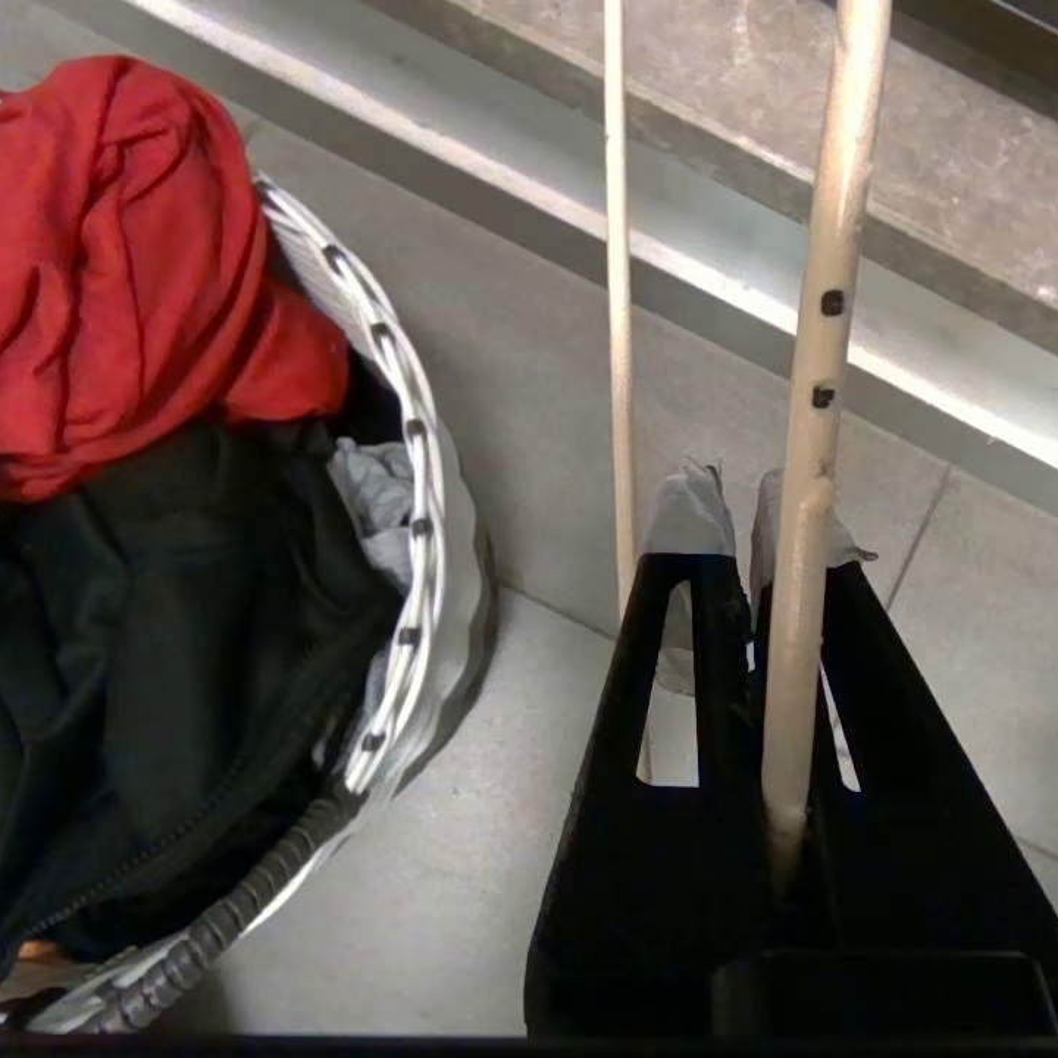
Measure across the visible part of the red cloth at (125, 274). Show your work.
Physical size ≈ 13.2 cm
Edge pixels: (62, 64), (172, 430)
Apparent size = √((172 - 62)² + (430 - 64)²) = 382 px
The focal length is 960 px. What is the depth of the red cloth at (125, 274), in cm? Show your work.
Depth = focal length × physical size / apparent size = 960 × 13.2 / 382 = 33.2 cm
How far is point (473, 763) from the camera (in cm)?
67.9
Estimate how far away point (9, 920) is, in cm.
33.9
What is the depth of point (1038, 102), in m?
0.47
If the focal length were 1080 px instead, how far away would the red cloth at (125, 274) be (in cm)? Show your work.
Depth = focal length × physical size / apparent size = 1080 × 13.2 / 382 = 37.3 cm
